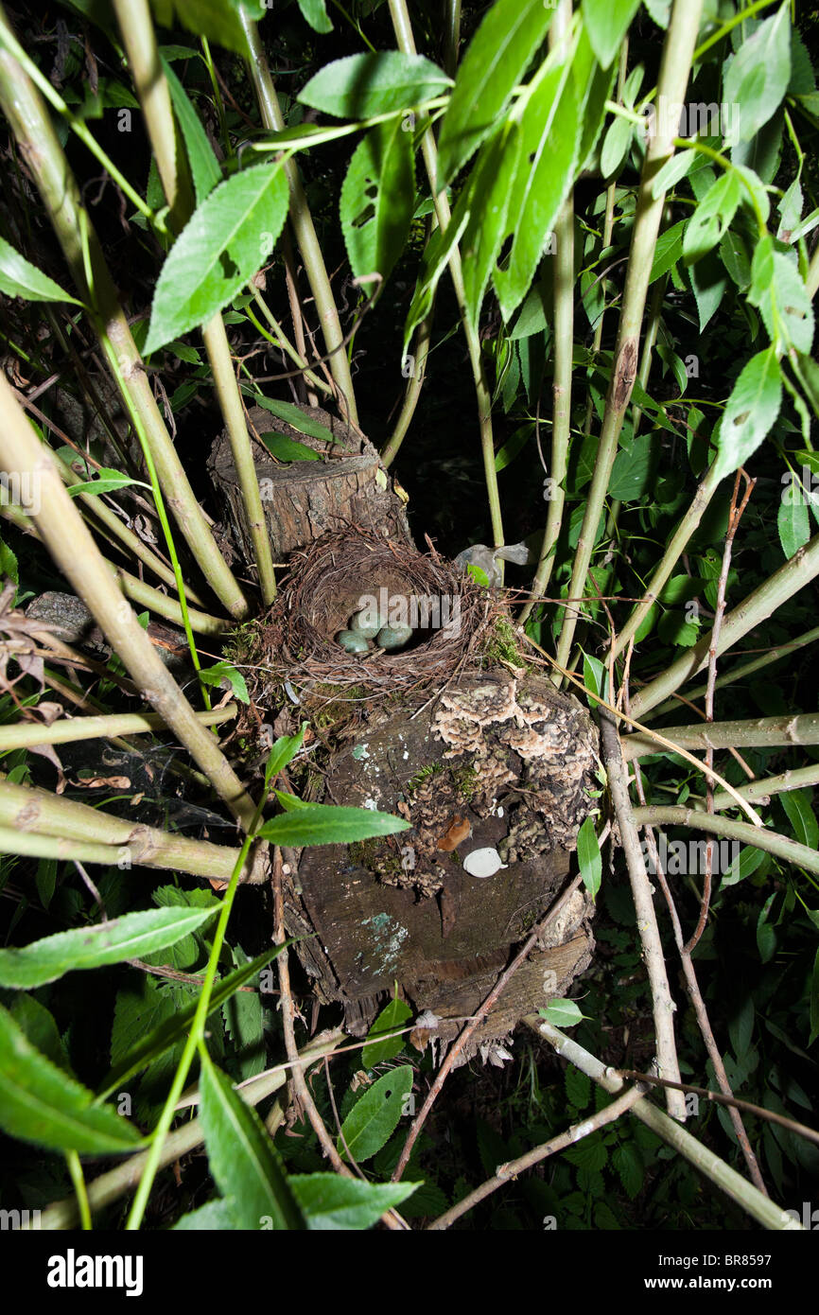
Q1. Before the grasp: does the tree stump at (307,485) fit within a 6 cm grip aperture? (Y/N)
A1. N

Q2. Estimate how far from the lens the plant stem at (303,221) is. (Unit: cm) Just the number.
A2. 55.7

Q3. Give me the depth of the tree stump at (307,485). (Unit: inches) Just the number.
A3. 22.7

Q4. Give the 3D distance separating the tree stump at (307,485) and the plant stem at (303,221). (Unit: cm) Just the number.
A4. 17.6

